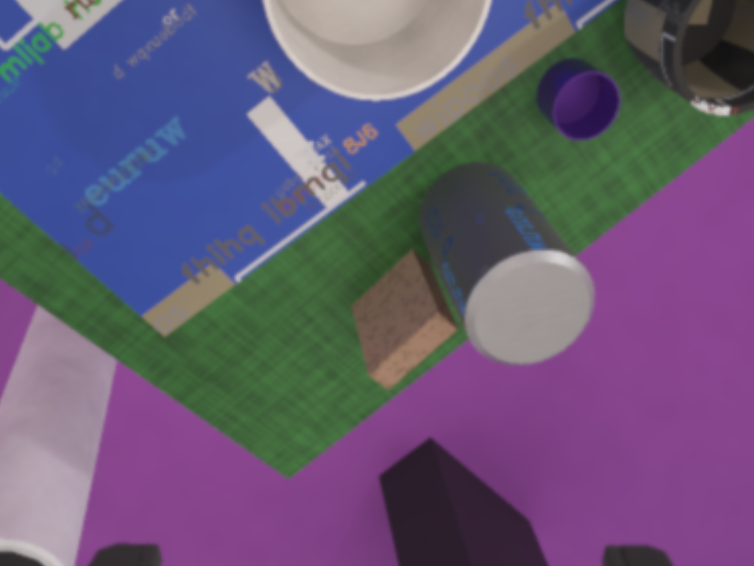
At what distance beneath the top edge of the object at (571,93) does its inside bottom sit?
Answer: 2.6 cm.
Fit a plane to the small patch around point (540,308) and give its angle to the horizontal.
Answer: 0 deg.
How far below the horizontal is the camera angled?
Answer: 59 deg.
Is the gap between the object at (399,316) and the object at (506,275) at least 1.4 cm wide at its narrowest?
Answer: No.
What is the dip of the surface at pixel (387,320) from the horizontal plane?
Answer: 90 deg.
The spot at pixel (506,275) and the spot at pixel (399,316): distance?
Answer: 10.2 cm.
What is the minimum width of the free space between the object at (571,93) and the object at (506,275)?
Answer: 3.6 cm.
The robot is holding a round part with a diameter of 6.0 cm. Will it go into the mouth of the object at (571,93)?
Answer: No.
